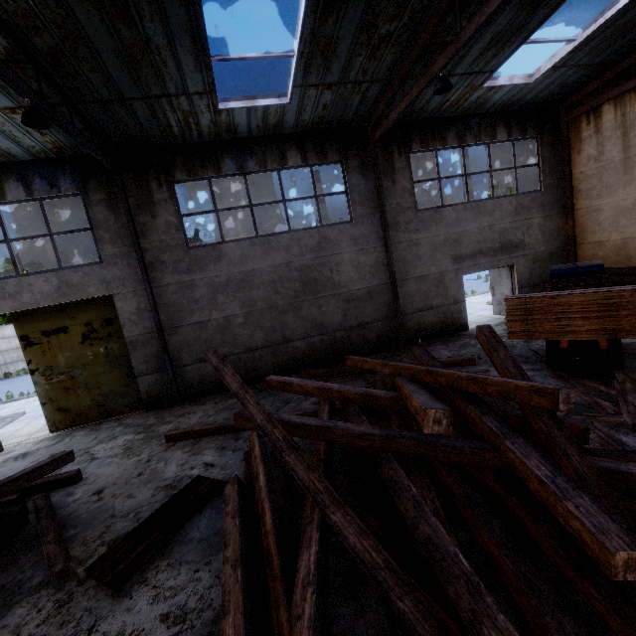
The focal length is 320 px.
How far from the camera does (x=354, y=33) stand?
690 cm

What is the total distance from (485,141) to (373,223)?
537 centimetres

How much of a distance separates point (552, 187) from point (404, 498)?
14.4 metres

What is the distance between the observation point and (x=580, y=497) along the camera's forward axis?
2582mm

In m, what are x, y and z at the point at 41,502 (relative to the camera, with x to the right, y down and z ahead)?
(-5.12, 3.41, 5.88)

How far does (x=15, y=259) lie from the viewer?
909cm

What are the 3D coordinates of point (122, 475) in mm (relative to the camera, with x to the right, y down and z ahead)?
(-4119, 3322, 6707)

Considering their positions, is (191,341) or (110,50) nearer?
(110,50)

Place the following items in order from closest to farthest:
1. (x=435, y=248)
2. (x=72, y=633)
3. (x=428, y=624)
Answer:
(x=428, y=624) < (x=72, y=633) < (x=435, y=248)

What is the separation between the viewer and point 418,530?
2.93 meters

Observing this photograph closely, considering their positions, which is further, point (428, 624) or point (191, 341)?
point (191, 341)

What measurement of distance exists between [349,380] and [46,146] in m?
10.5

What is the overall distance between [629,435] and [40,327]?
14.1 metres

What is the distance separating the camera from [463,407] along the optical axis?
4520 mm

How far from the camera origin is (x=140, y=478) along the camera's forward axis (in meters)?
6.46

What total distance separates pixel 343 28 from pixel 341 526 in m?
8.93

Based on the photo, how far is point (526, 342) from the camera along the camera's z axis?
10.1 meters

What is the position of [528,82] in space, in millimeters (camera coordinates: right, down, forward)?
(6759, -7558, 10227)

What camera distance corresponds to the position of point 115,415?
10.3 m

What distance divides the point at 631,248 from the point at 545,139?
515cm

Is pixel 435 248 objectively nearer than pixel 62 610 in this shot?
No

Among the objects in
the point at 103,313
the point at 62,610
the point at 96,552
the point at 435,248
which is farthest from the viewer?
the point at 435,248

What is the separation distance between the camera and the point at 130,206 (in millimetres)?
9523
